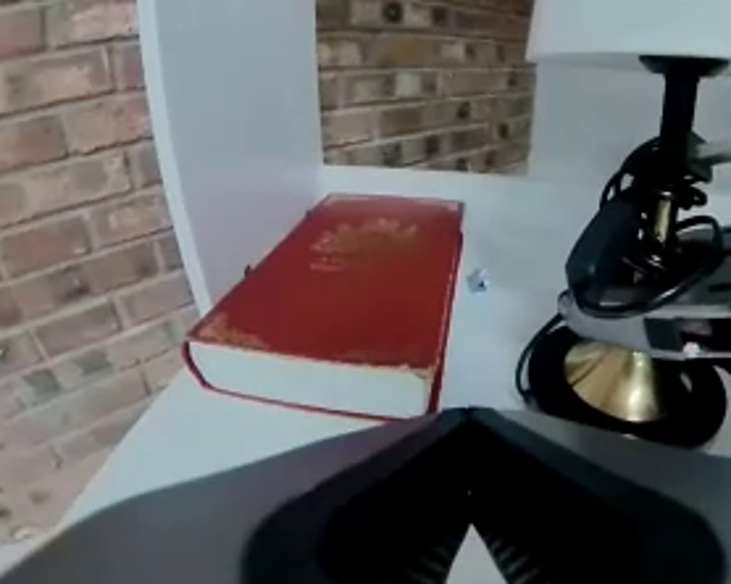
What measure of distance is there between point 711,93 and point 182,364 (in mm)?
992

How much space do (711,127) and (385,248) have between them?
0.66 meters

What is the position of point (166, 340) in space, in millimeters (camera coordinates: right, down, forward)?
(-283, 75, 571)

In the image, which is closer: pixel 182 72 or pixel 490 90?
pixel 182 72

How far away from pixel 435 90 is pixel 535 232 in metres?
0.38

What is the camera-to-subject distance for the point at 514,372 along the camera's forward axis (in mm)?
286

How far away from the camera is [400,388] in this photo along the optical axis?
24.0cm

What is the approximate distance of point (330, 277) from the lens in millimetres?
325

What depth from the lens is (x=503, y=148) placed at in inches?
32.38

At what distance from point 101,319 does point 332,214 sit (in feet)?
1.13

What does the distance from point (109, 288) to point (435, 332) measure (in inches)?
17.44

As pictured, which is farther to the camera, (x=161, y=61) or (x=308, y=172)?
(x=308, y=172)

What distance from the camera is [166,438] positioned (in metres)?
0.27

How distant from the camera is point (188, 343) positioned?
0.27 meters

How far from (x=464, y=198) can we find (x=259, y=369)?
29.0 centimetres

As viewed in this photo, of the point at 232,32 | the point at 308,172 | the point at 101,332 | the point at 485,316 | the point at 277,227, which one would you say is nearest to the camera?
the point at 232,32

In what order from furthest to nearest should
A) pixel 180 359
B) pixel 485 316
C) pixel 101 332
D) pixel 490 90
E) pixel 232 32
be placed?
1. pixel 490 90
2. pixel 180 359
3. pixel 101 332
4. pixel 485 316
5. pixel 232 32

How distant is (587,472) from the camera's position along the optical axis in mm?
71

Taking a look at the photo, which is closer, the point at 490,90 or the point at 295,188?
the point at 295,188

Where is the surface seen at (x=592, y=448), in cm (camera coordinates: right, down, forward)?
(5.0, 3.8, 8.1)

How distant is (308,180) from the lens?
44.1 cm

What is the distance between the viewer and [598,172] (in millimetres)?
766

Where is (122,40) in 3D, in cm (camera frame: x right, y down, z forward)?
(-28.5, -25.8, 36.8)
